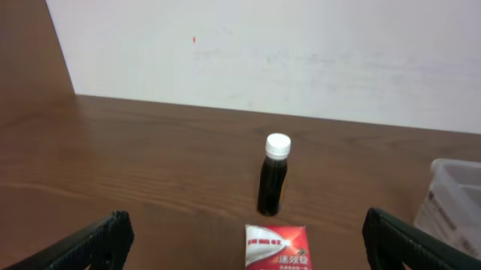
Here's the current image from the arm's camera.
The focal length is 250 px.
Prompt: Sorting the white cap at column 278, row 143 and the red packet at column 276, row 243 by pixel row counted from the top, smallest first, which ends up first in the list: the red packet at column 276, row 243 or the white cap at column 278, row 143?
Response: the white cap

Prompt: If a banner gradually covered the image from the bottom up, which of the white cap at column 278, row 143 or the red packet at column 276, row 243 would be hidden first?
Response: the red packet

